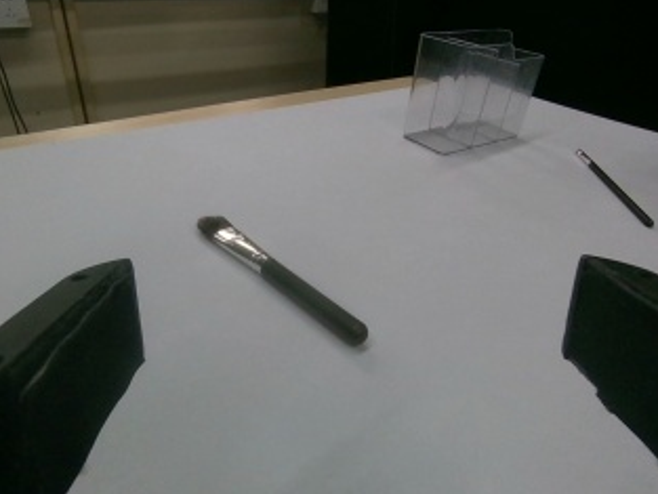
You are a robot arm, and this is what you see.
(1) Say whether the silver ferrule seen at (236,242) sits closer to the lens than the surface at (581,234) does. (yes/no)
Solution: yes
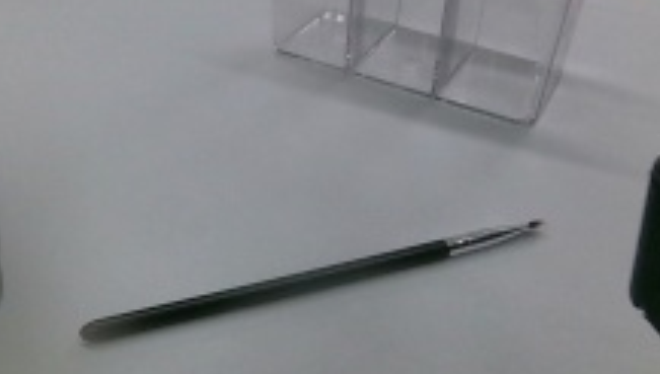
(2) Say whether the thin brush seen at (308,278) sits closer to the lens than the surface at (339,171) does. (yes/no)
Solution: yes
